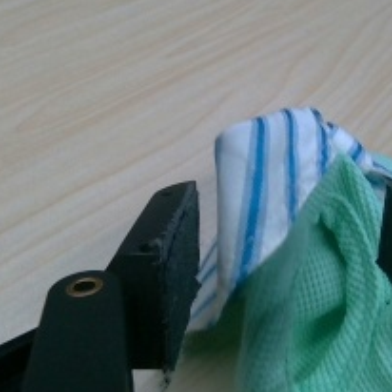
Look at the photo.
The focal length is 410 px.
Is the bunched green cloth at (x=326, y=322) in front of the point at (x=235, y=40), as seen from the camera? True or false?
true
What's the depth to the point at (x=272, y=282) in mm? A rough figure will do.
approximately 143 millimeters
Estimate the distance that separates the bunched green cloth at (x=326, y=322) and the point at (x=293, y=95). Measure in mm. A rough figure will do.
approximately 148 millimeters
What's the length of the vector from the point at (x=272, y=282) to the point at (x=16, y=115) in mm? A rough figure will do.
approximately 169 millimeters
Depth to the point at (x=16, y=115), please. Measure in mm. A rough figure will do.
approximately 234 millimeters
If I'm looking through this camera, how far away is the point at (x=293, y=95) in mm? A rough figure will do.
approximately 252 millimeters
